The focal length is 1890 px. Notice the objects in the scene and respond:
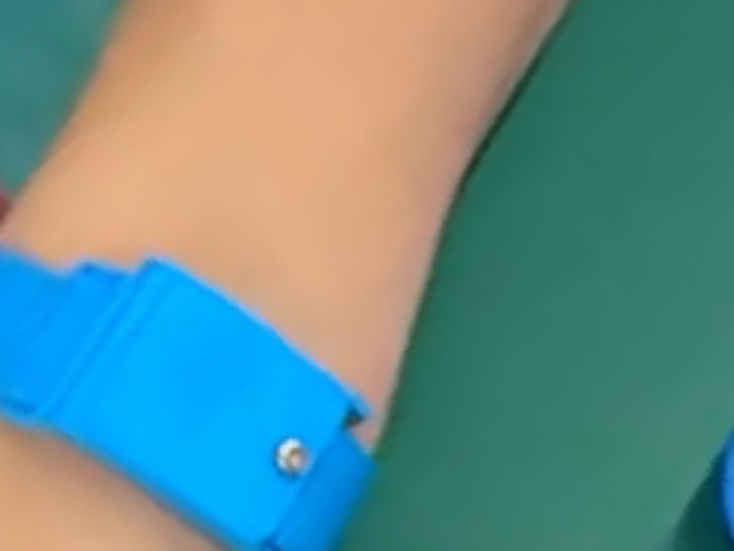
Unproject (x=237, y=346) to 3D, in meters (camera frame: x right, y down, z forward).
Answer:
(-0.017, 0.009, 0.242)

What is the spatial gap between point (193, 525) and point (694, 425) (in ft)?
2.219

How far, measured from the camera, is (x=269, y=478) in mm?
241

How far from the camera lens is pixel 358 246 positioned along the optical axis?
27.0 centimetres

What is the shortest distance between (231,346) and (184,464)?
0.016 meters

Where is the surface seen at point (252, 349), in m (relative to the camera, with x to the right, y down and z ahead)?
(-0.015, 0.009, 0.243)

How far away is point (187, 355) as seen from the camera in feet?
0.787

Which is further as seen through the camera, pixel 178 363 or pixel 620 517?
pixel 620 517

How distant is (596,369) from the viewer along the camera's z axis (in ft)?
3.109

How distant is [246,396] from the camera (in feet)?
0.790

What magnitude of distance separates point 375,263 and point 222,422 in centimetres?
4.3

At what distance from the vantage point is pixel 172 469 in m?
0.238

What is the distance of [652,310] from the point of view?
0.936 m

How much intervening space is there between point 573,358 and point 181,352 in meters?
0.719

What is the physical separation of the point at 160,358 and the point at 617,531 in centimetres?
66.5

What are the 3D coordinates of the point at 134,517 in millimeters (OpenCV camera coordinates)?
(-30, 32, 246)

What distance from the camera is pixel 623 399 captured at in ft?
3.043

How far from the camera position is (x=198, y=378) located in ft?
0.785
